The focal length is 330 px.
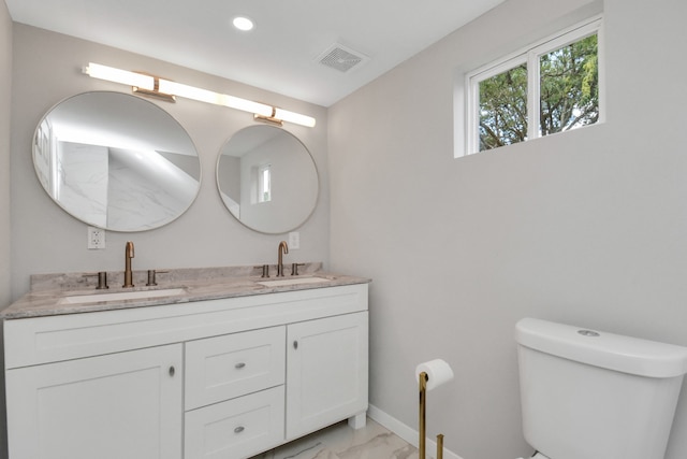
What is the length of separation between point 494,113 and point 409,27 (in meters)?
0.61

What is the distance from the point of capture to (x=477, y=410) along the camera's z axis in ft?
5.18

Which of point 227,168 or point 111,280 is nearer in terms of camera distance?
point 111,280

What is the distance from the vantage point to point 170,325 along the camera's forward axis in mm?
1447

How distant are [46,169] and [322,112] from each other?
175 centimetres

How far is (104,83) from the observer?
5.95ft

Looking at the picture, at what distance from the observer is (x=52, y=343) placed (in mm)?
1230

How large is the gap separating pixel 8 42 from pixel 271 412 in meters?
2.14

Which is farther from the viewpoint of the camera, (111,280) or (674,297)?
(111,280)

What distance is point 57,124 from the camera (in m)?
1.70

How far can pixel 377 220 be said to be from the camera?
216cm

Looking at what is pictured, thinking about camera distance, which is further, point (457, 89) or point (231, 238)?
point (231, 238)

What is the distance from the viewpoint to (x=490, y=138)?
171 cm

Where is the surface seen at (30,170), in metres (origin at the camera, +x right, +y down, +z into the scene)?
(-1.54, -0.29, 1.64)

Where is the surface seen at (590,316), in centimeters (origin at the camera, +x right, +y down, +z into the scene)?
(90, 32, 121)

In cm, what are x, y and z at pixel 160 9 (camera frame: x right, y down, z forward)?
(-84, -101, 154)

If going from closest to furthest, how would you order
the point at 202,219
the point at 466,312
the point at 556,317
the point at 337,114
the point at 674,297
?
the point at 674,297, the point at 556,317, the point at 466,312, the point at 202,219, the point at 337,114

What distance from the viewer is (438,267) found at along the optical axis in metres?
1.78

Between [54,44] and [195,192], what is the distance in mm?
976

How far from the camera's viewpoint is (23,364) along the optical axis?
119 centimetres

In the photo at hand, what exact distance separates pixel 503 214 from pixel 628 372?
733 mm

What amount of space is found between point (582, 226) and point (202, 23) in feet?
6.28

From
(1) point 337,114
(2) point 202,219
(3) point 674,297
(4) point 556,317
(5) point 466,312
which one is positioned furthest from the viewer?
(1) point 337,114
